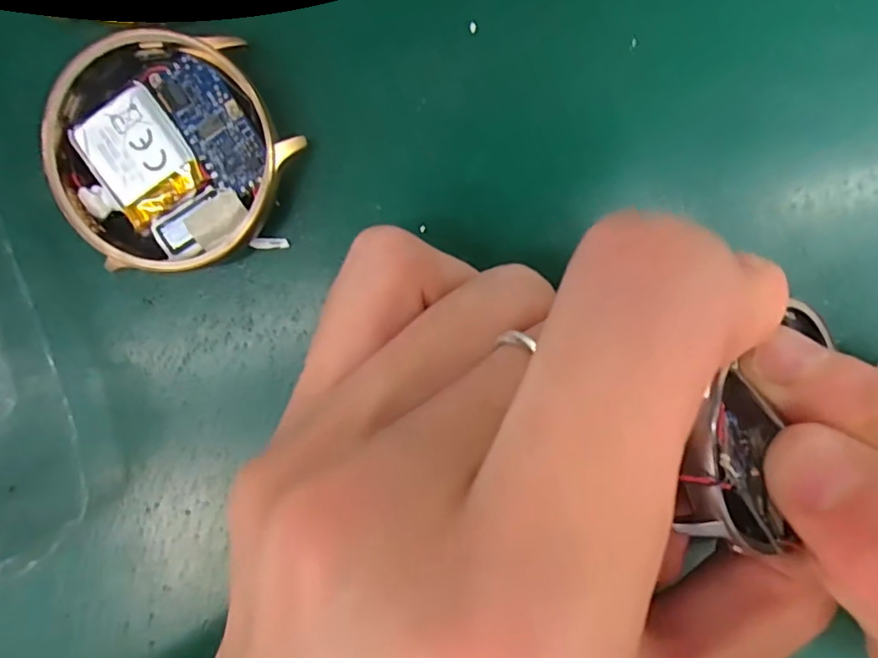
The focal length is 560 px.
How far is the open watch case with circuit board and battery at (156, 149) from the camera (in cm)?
10.9
